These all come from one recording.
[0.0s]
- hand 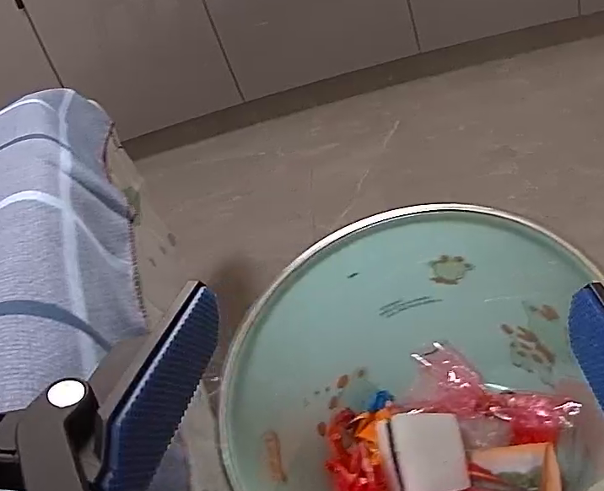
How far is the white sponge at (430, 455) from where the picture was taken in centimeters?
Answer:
31.2
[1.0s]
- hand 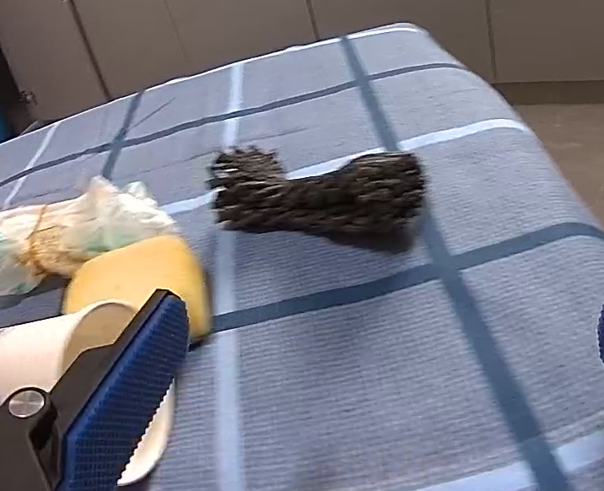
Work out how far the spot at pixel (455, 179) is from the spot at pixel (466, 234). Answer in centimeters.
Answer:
4.4
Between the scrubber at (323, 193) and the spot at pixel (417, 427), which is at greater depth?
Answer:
scrubber at (323, 193)
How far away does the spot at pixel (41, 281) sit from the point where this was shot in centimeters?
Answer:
31.0
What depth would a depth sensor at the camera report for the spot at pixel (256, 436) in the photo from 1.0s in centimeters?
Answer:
19.4
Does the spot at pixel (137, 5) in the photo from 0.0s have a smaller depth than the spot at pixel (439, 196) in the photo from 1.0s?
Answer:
no
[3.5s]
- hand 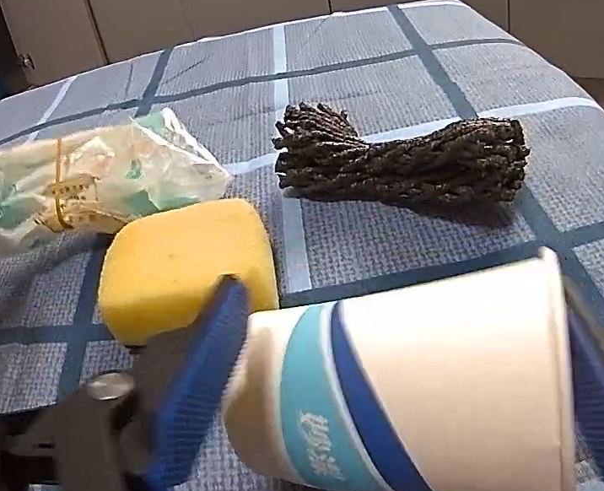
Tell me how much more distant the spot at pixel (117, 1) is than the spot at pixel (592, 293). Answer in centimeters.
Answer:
119.2
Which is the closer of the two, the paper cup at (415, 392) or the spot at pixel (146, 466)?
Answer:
spot at pixel (146, 466)
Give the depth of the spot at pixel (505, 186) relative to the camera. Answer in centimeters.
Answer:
20.2
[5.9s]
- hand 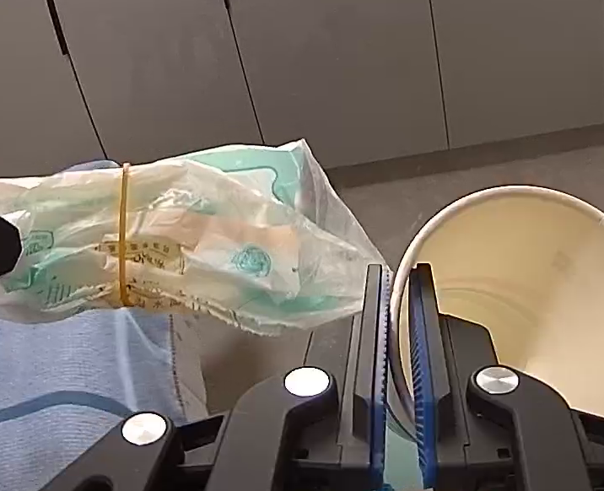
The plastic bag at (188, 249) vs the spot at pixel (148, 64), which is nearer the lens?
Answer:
plastic bag at (188, 249)
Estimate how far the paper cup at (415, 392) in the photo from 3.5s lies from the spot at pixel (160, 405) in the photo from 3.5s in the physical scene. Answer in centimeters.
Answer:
4.9
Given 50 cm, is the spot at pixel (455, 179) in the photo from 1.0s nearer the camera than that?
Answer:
yes
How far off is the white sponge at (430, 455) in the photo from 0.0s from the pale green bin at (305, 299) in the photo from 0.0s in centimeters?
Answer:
13.0
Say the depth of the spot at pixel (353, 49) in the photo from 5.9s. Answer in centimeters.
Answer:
104.3
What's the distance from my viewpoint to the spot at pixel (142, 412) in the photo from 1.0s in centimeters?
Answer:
9.8
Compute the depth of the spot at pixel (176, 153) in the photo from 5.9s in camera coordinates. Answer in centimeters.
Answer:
124.6
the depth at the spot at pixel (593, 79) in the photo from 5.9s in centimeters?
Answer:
101.6
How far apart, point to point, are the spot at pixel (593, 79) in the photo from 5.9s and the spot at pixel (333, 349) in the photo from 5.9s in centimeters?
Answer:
119.5
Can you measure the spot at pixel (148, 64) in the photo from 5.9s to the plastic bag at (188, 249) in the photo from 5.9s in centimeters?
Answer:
106.9
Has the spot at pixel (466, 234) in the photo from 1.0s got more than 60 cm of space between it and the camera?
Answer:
no
